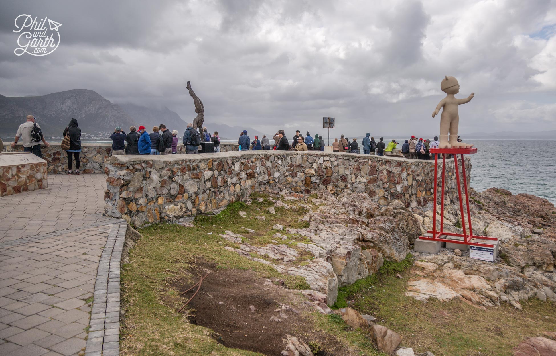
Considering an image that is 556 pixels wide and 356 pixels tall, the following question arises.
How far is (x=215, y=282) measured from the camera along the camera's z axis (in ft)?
15.0

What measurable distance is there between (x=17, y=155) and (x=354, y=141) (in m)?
15.4

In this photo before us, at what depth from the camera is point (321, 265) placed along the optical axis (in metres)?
5.59

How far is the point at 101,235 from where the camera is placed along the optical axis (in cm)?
546

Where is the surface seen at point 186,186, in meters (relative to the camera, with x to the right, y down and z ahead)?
(-1.92, 0.18, 7.57)

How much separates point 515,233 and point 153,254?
10.9 metres

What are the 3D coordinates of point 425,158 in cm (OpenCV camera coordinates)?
(707, -95, 1728)

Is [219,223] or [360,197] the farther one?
[360,197]

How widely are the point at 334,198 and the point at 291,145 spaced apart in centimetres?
824

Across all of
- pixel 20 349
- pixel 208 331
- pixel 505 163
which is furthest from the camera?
pixel 505 163

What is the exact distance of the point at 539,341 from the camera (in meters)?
5.07

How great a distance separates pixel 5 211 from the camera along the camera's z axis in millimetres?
7141

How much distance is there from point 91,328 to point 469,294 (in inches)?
241

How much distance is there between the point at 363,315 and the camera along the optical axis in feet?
16.5

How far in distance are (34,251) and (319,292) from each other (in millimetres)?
3828

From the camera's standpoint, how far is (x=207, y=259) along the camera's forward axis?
5344mm

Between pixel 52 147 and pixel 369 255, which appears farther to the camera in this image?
pixel 52 147

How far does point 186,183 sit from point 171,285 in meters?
3.67

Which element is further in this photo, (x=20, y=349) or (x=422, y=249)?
(x=422, y=249)

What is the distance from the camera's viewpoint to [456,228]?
35.8 ft

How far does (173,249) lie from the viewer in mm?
5555

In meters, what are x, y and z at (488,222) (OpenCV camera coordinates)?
(7.60, 1.60, 13.03)

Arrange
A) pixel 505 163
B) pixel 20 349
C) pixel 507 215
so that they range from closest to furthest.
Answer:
pixel 20 349 → pixel 507 215 → pixel 505 163
